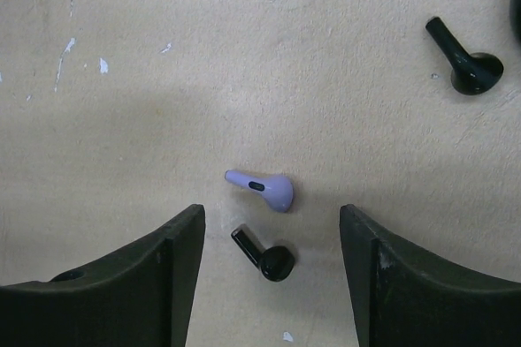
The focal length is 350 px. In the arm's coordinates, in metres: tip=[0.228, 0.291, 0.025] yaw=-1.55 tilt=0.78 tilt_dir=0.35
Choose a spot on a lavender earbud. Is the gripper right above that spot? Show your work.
Lavender earbud: at (275, 189)
Where the gripper would land: (277, 208)
Gap right in the image ≈ -0.001 m
Gap up in the image ≈ 0.009 m
Image right, in the arm's axes = (cos(yaw), sin(yaw)) = (cos(-1.55), sin(-1.55)) = (0.021, -1.000)
Image up, in the arm's axes = (-sin(yaw), cos(yaw)) = (1.000, 0.021)
Move = gap right × image right + gap up × image up = -0.001 × (0.021, -1.000) + 0.009 × (1.000, 0.021) = (0.009, 0.001) m
Goal = tip + move = (0.228, 0.291) + (0.009, 0.001) = (0.237, 0.292) m
Distance to move = √(0.009² + 0.001²) = 0.009 m
Lined up (within 0.02 m)? 0.009 < 0.02, so yes
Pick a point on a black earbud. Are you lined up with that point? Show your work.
Black earbud: at (275, 263)
Where the gripper would land: (277, 208)
Gap right in the image ≈ -0.001 m
Gap up in the image ≈ -0.025 m
Image right, in the arm's axes = (cos(yaw), sin(yaw)) = (cos(-1.55), sin(-1.55)) = (0.021, -1.000)
Image up, in the arm's axes = (-sin(yaw), cos(yaw)) = (1.000, 0.021)
Move = gap right × image right + gap up × image up = -0.001 × (0.021, -1.000) + (-0.025) × (1.000, 0.021) = (-0.025, 0.000) m
Goal = tip + move = (0.228, 0.291) + (-0.025, 0.000) = (0.203, 0.291) m
Distance to move = √((-0.025)² + 0.000²) = 0.025 m
Lined up (within 0.02 m)? 0.025 ≥ 0.02, so no
